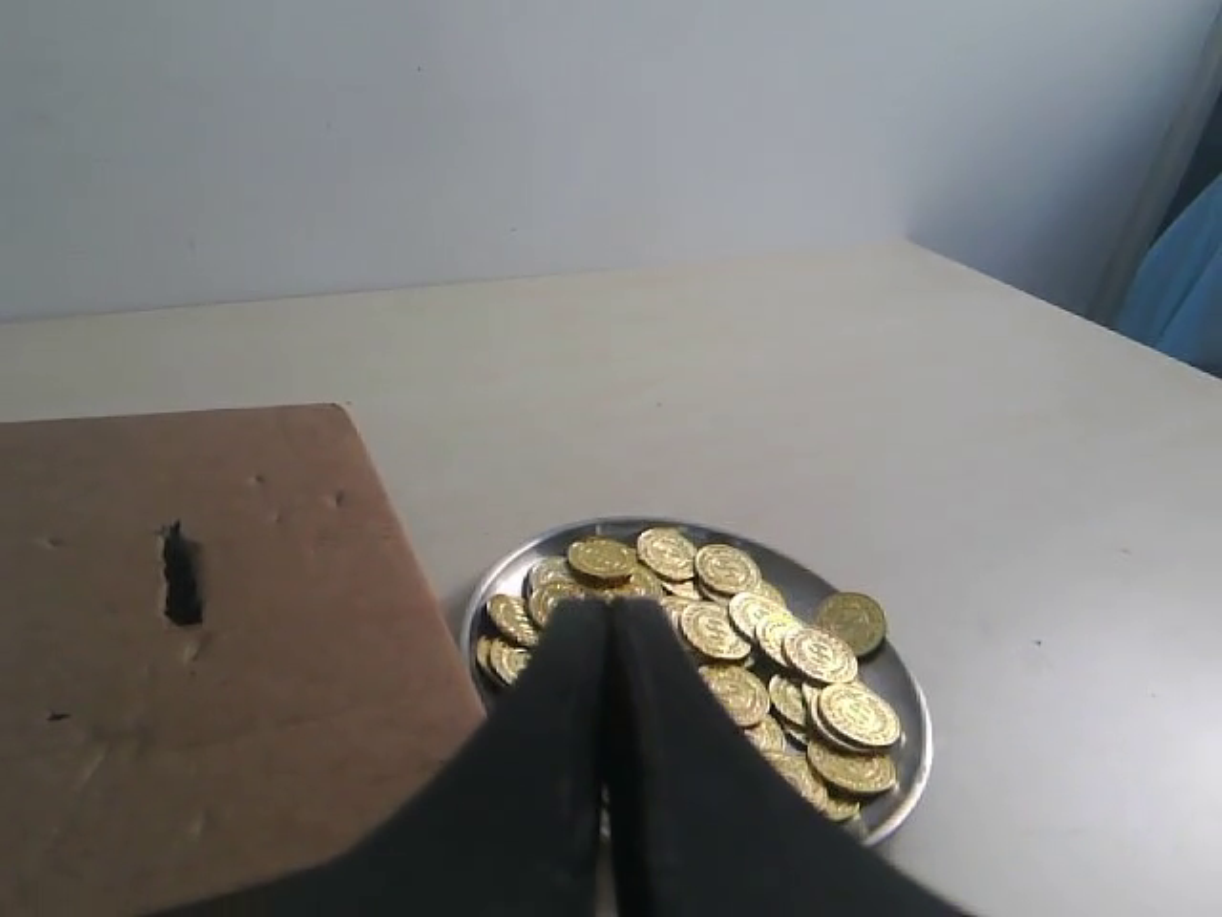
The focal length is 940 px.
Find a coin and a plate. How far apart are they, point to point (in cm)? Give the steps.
Coin: pixel (850, 616), depth ≈ 45.6 cm
Plate: pixel (804, 587), depth ≈ 47.9 cm
Gap across the image ≈ 2.0 cm
Depth gap = 47.9 − 45.6 = 2.3 cm
Straight-line distance = √(gap across the image² + depth gap²) = √(2.0² + 2.3²) = 3.0 cm
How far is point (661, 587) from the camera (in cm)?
46.1
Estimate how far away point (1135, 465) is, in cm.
69.3
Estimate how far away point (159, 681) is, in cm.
23.3
